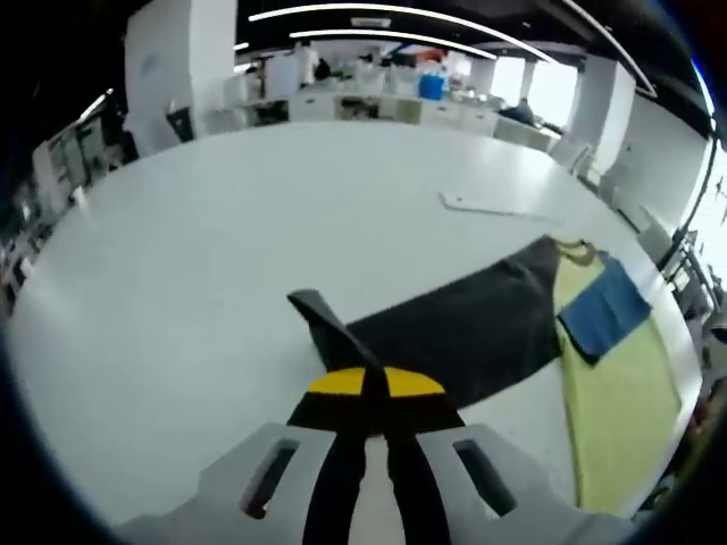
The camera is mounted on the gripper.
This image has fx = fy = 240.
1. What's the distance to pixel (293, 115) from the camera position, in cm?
Close to 168 centimeters.
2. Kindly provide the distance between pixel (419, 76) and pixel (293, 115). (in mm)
~1197 millimeters
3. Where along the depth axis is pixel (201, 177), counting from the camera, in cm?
Roughly 44 centimeters from the viewpoint.
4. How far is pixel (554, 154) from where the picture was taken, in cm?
Approximately 171 centimeters.
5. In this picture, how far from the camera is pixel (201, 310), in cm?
I'd say 21 centimeters.
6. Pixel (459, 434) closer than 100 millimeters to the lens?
yes
